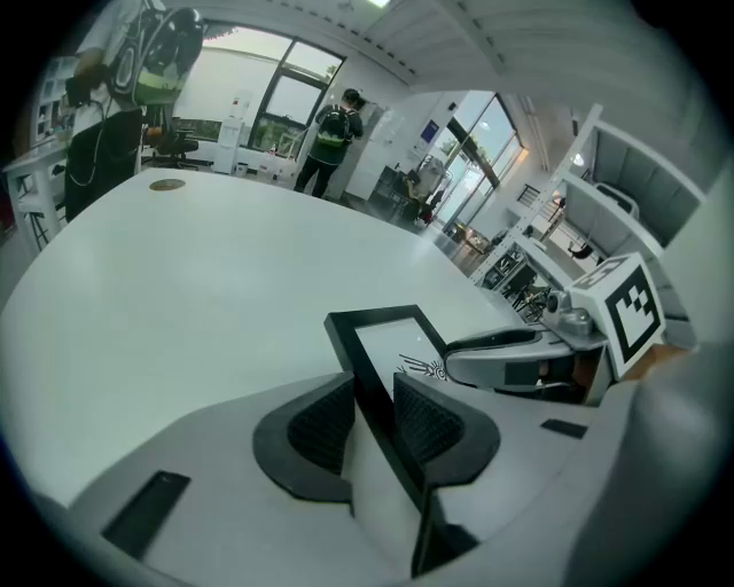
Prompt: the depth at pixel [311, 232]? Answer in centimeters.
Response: 23.4 centimeters

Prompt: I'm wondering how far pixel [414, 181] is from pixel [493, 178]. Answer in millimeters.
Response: 3545 millimeters

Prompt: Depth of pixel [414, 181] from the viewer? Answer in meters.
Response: 3.612 meters

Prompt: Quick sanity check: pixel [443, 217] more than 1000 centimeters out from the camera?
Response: no

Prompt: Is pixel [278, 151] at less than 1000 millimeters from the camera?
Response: no

